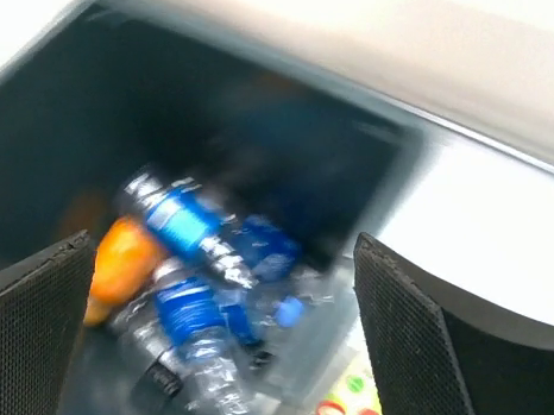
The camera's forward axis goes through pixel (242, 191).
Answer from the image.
### Quick one: the labelled bottle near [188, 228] relative to the gripper fingertips, in mm, axes x forward, y right, z up?
(324, -49, -21)

### Suppose the fingertips of the gripper sit at the origin. Along the camera axes, x forward, y right, z up, where is the blue label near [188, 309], in mm?
(309, -47, -100)

